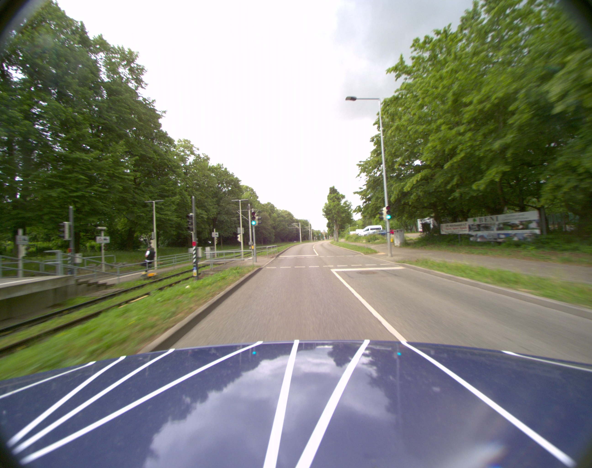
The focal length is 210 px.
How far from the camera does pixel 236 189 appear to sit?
49071 millimetres

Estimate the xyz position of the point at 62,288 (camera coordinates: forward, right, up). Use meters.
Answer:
(7.25, -8.18, -1.83)

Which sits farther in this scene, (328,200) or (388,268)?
(328,200)

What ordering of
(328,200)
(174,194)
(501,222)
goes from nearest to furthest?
(501,222) → (174,194) → (328,200)

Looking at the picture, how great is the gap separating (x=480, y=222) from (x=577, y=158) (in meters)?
7.22

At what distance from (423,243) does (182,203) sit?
101 feet

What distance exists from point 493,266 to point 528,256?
2.25 meters

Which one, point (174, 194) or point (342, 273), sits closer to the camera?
point (342, 273)

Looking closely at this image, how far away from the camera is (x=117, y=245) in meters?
29.0

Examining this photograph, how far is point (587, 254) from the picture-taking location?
25.6 feet

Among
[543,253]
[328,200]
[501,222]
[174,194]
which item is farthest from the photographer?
[328,200]

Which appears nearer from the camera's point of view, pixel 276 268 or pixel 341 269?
pixel 341 269

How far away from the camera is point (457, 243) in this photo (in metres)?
14.7

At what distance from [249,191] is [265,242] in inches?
713

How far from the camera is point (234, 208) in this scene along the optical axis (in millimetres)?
38643

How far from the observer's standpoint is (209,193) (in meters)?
35.4

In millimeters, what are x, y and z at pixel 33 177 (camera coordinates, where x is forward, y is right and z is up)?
(15247, -19370, 4332)

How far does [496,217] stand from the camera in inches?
502

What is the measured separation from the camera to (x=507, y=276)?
240 inches

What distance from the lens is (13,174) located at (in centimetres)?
1305

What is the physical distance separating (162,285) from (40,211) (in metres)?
13.4

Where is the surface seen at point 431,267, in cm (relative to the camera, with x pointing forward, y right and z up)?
(877, 568, -131)

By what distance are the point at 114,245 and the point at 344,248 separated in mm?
29874
